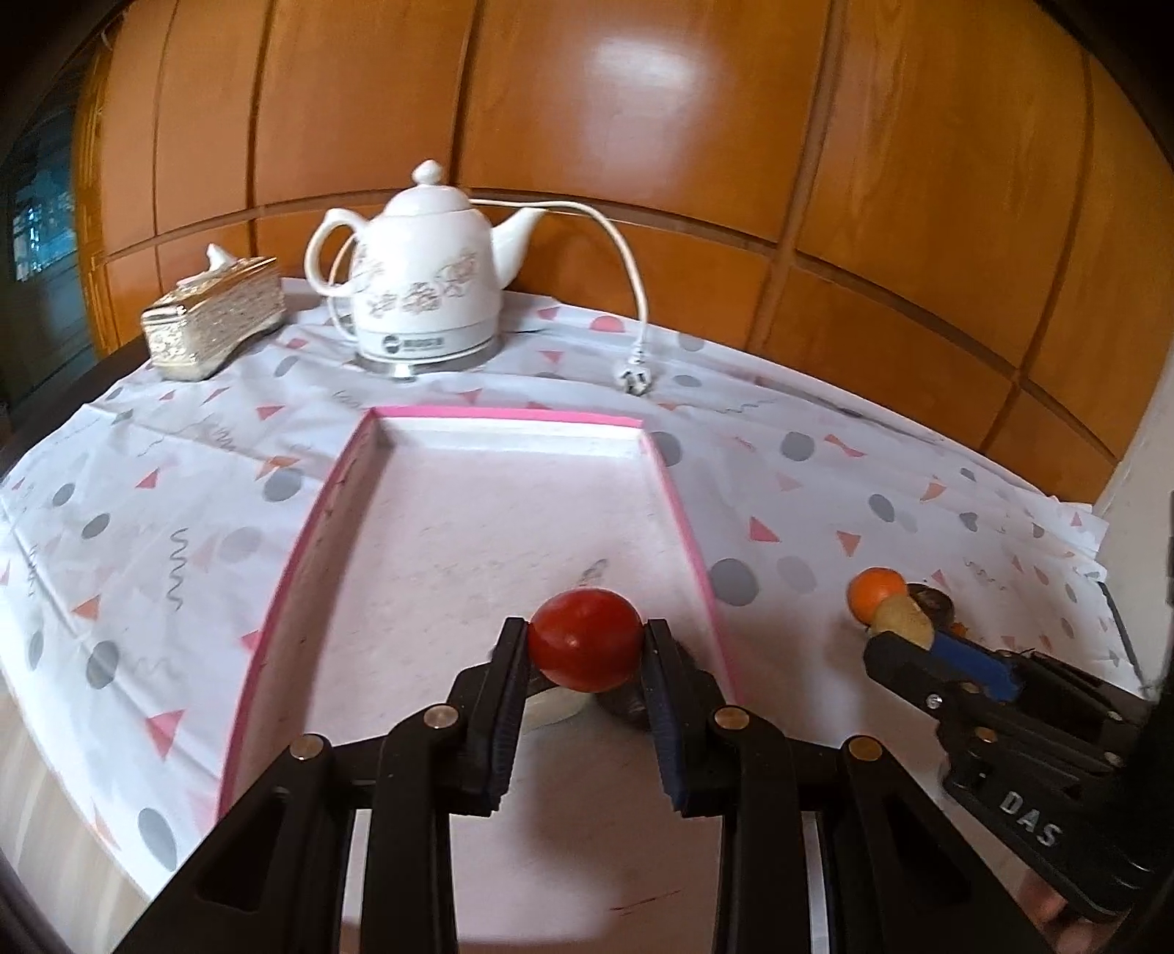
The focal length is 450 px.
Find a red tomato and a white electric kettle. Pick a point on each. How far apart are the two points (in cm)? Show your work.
Red tomato: at (585, 639), depth ≈ 10.8 cm
White electric kettle: at (419, 293), depth ≈ 32.2 cm
Offset across the image ≈ 25.0 cm
Depth offset = 32.2 - 10.8 = 21.4 cm
Distance = √(offset across the image² + depth offset²) = √(25.0² + 21.4²) = 32.9 cm
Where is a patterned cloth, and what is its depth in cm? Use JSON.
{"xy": [808, 469], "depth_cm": 34.8}
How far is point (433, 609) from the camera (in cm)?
19.6
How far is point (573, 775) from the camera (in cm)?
14.9
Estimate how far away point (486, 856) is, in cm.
12.0
